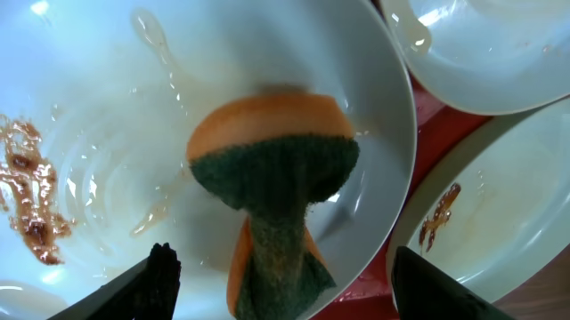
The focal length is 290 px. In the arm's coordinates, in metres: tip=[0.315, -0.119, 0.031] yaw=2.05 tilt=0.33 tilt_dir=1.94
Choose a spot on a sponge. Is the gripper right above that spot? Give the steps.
Sponge: pixel (272, 150)
Spot straight below the gripper: (282, 261)
Gap right in the picture ≈ -0.002 m
Gap up in the picture ≈ 0.039 m
Picture right, in the arm's axes = (cos(yaw), sin(yaw)) = (cos(2.05), sin(2.05)) = (-0.461, 0.887)
Picture up, in the arm's axes = (-sin(yaw), cos(yaw)) = (-0.887, -0.461)
Move = gap right · picture right + gap up · picture up = -0.002 · (-0.461, 0.887) + 0.039 · (-0.887, -0.461) = (-0.034, -0.020) m
Goal = tip + move = (0.315, -0.119) + (-0.034, -0.020) = (0.281, -0.139) m
Length of the move = √((-0.034)² + (-0.020)²) = 0.039 m
Lined up (within 0.02 m)? 0.039 ≥ 0.02, so no
